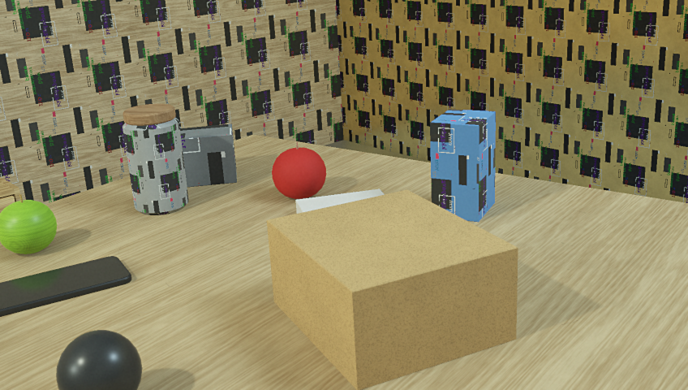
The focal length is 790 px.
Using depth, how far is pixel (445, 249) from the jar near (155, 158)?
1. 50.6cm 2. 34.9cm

1

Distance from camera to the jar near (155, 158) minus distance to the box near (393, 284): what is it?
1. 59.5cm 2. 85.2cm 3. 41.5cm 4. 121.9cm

3

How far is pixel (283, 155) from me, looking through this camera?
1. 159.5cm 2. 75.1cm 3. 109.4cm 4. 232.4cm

3

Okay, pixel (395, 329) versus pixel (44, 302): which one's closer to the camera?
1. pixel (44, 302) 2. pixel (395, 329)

2

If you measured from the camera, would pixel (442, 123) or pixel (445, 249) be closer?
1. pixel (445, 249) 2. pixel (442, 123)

1

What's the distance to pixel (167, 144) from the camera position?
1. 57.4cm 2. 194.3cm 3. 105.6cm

3

